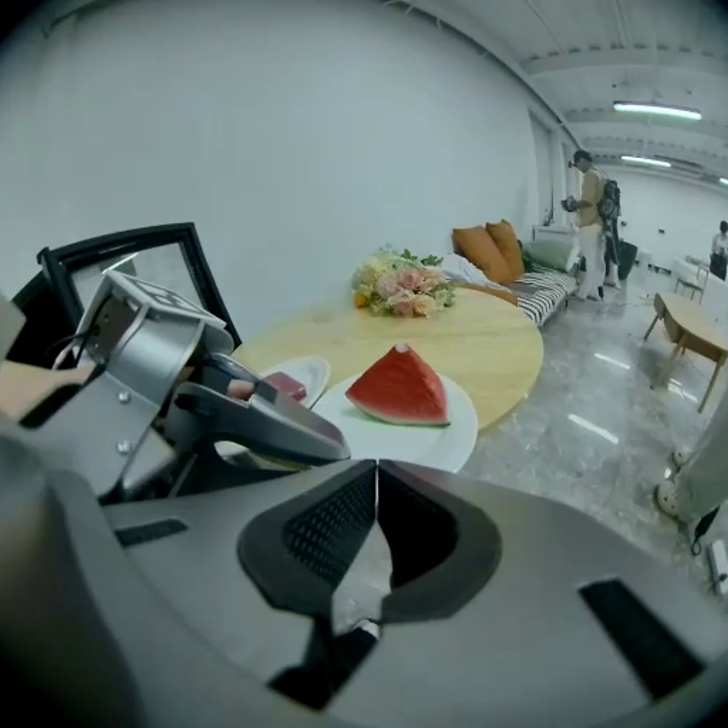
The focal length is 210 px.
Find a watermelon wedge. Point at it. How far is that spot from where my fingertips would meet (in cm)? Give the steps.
Where the fingertips would meet: pixel (369, 458), depth ≈ 10.7 cm
Watermelon wedge: pixel (400, 383), depth ≈ 17.1 cm
Ahead = object depth − fingertip depth = 17.1 − 10.7 = 6.4 cm
Right of the fingertips ≈ 2.1 cm
Down from the fingertips ≈ -3.3 cm
Total distance = √(ahead² + right² + down²) = √(6.4² + 2.1² + (-3.3)²) = 7.5 cm
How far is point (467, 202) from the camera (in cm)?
132.6
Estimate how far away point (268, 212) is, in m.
0.746
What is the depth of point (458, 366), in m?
0.246
